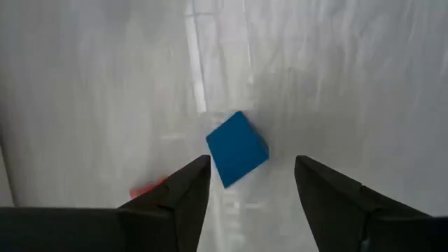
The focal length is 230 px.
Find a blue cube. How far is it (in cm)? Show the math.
Position in the image: (236, 145)
Edge pixels: (218, 127), (249, 170)
Apparent size = sqrt((249 - 218)**2 + (170 - 127)**2) = 53 px
Real size ~ 3.3 cm
Distance = focal length * real size / apparent size = 230 * 3.3 / 53 = 14.3 cm
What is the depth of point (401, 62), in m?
0.125
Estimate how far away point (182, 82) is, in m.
0.149
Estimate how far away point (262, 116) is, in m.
0.143
